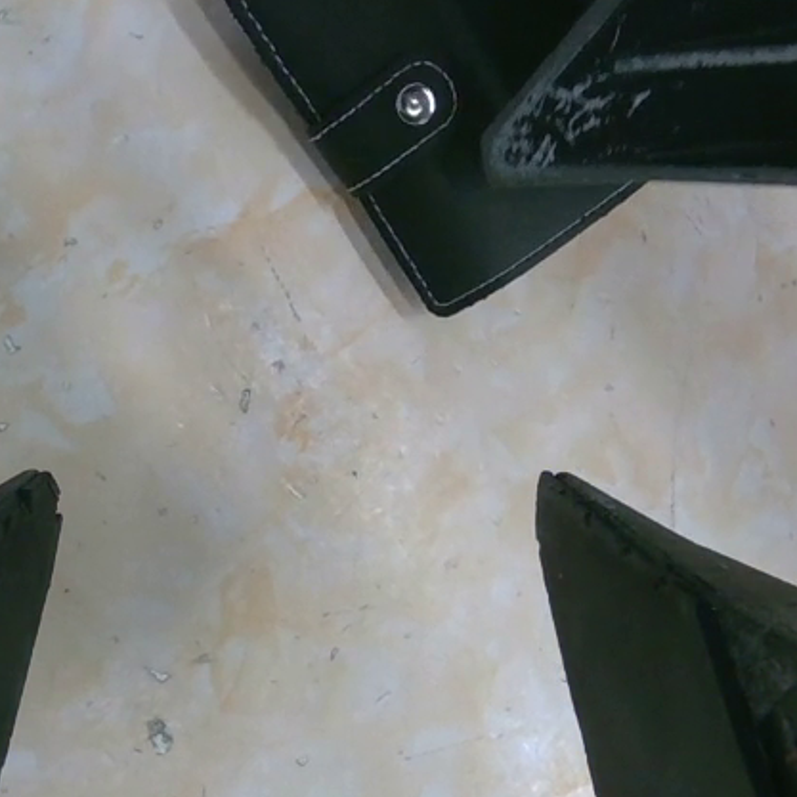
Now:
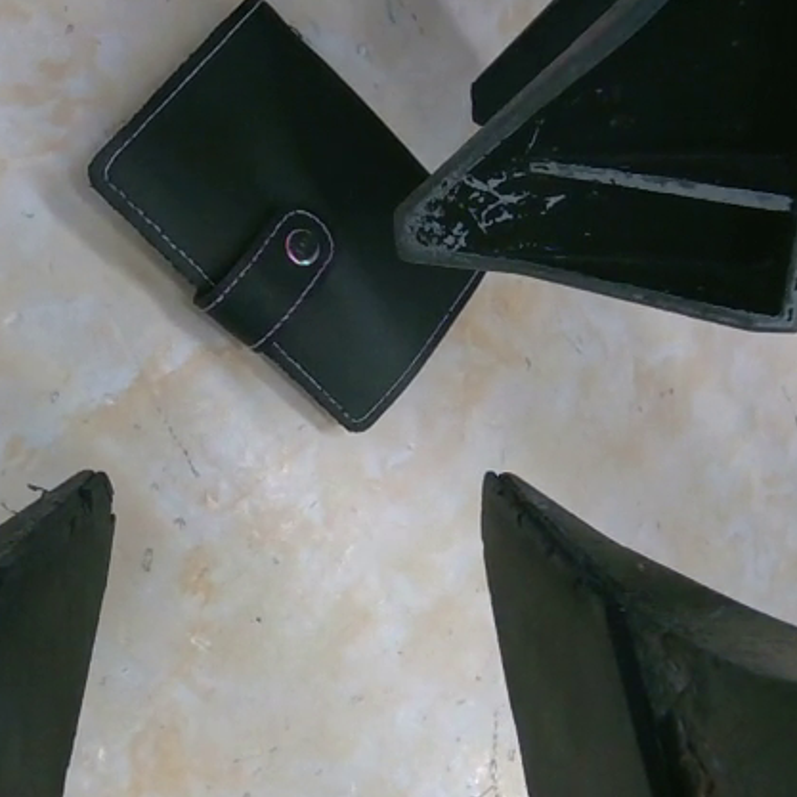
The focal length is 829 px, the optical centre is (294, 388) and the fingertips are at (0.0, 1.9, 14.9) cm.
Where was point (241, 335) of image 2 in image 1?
[349, 183]
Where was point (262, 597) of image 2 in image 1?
[359, 450]
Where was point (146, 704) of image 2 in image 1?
[238, 546]
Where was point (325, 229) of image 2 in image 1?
[449, 83]
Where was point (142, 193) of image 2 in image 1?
[262, 19]
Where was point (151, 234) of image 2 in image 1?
[271, 61]
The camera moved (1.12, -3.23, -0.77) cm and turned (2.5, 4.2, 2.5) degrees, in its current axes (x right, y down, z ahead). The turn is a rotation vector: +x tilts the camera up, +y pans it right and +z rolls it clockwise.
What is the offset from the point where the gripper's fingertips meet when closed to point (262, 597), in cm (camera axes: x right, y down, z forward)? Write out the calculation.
In image 1: (359, 450)
Lens distortion: small
Without the rotation = (359, 450) rotated by (-2.5, -4.2, -2.5) degrees = (302, 485)
Parallax in y = 485 − 597 = -112 px
Pixels from centre = 485 − 388 = 97 px
Depth = (focal length × move down − pixels from centre × move ahead) ÷ parallax = (829 × (-3.23) − 97 × (-0.77)) ÷ (-112) = (-2677.67 − (-74.69)) ÷ (-112) = -2602.98 ÷ (-112) = 23.2 cm
Right of the camera = (x − centre x) × depth ÷ focal length = (262 − 294) × 23.2 ÷ 829 = -0.9 cm
Down from the camera = (y − centre y) × depth ÷ focal length = (597 − 388) × 23.2 ÷ 829 = 5.8 cm
From the fingertips = (right, down, depth) − fingertips = (-0.9, 5.8, 23.2) − (0.0, 1.9, 14.9) = (-0.9, 3.9, 8.3) cm
Between the fingers? no
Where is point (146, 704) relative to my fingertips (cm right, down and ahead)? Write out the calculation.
In image 1: (238, 546)
Lens distortion: small
Without the rotation = (238, 546) rotated by (-2.5, -4.2, -2.5) degrees = (184, 589)
Parallax in y = 589 − 704 = -115 px
Pixels from centre = 589 − 388 = 201 px
Depth = (focal length × move down − pixels from centre × move ahead) ÷ parallax = (829 × (-3.23) − 201 × (-0.77)) ÷ (-115) = (-2677.67 − (-154.77)) ÷ (-115) = -2522.9 ÷ (-115) = 21.9 cm
Right of the camera = (x − centre x) × depth ÷ focal length = (146 − 294) × 21.9 ÷ 829 = -3.9 cm
Down from the camera = (y − centre y) × depth ÷ focal length = (704 − 388) × 21.9 ÷ 829 = 8.3 cm
From the fingertips = (right, down, depth) − fingertips = (-3.9, 8.3, 21.9) − (0.0, 1.9, 14.9) = (-3.9, 6.4, 7.0) cm
Between the fingers? no
